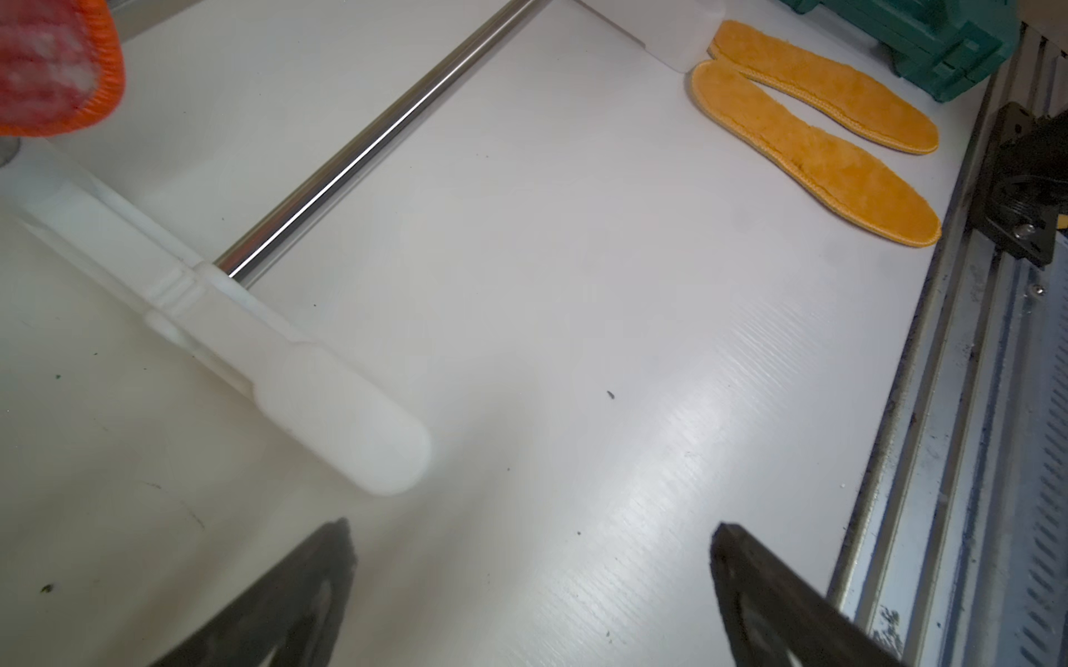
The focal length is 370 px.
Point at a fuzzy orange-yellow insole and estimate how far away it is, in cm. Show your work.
Location: (851, 182)
Edges: (693, 69), (934, 241)
Size in the image = sqrt((934 - 693)^2 + (241 - 69)^2) = 296 px
Physical size: about 23.8 cm
Distance from the camera = focal length * physical size / size in the image = 370 * 23.8 / 296 = 29.8 cm
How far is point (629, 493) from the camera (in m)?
0.198
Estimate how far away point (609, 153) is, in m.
0.271
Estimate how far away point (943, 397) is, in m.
0.258
